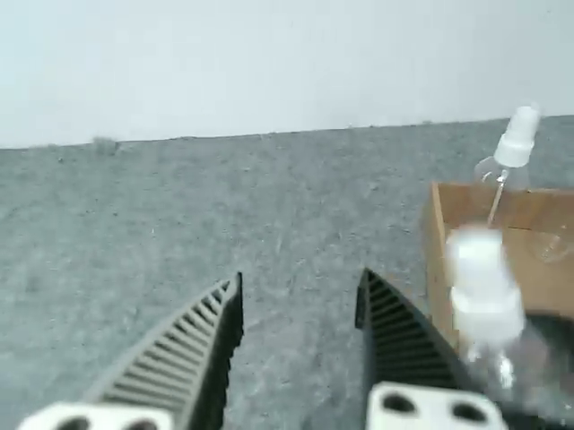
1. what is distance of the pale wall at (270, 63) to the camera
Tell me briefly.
Depth: 19.9 inches.
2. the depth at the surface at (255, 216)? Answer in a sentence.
That's 17.9 inches.
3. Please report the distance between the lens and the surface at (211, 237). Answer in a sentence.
It's about 17.0 inches away.
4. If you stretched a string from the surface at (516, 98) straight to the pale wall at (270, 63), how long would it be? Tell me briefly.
13.4 inches or so.
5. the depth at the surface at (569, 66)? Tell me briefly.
Approximately 20.8 inches.
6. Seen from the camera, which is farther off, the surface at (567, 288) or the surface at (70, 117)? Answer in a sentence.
The surface at (70, 117) sits farther back.
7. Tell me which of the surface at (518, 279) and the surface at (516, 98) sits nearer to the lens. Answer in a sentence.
The surface at (518, 279) is closest.
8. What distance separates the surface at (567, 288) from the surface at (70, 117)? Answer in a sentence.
They're about 23.8 inches apart.
